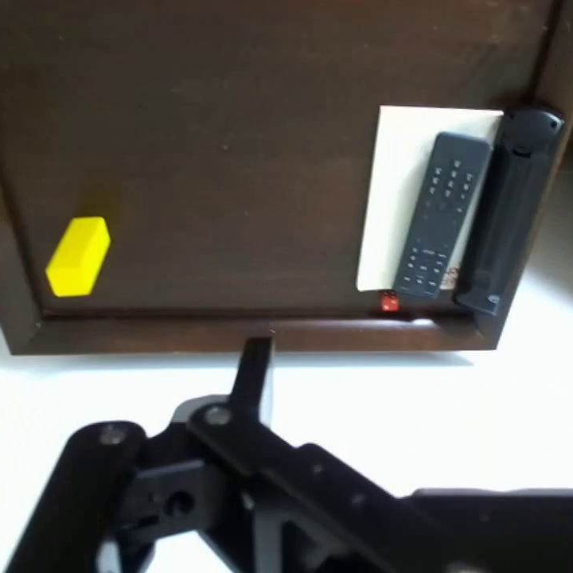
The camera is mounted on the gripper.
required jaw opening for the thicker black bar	5 cm
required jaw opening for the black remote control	5 cm
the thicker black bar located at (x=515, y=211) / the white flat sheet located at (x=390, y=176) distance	11 cm
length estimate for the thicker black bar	20 cm
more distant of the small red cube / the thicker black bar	the small red cube
